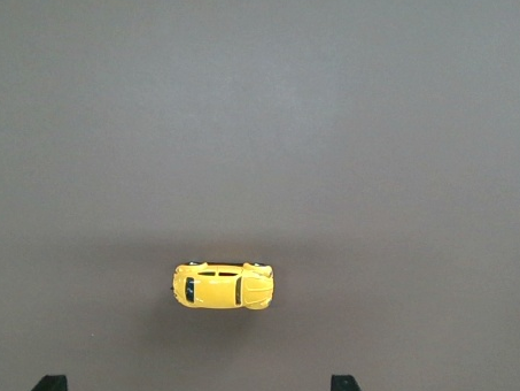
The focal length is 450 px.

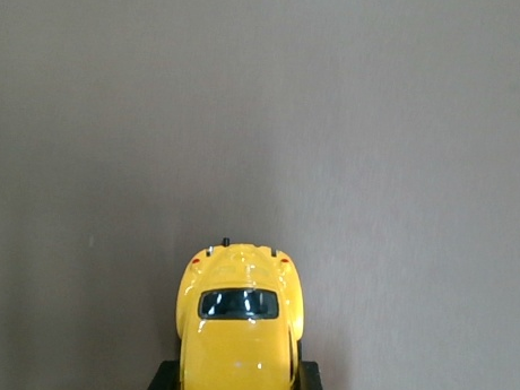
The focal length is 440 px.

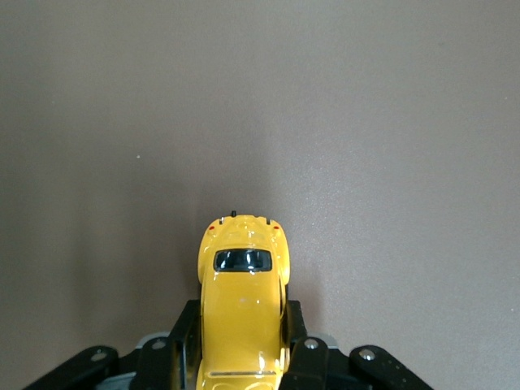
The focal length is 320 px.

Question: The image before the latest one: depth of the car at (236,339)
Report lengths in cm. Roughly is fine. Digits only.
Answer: 13

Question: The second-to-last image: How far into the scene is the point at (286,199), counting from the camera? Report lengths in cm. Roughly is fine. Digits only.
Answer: 18

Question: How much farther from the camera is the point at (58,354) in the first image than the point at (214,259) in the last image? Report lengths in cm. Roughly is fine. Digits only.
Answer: 33

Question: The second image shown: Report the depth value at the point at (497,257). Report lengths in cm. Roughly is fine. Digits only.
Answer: 18

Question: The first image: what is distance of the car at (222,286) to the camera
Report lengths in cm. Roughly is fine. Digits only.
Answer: 44

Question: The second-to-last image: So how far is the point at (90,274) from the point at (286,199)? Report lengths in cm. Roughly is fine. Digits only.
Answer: 8

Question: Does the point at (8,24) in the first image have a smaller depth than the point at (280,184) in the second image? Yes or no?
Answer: No.

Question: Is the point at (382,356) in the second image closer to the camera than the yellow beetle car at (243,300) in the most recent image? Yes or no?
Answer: No.

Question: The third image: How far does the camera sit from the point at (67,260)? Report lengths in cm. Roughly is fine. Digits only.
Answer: 17

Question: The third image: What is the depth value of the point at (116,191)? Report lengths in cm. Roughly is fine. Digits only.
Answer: 17

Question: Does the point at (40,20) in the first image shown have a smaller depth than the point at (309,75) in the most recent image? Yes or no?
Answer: No.

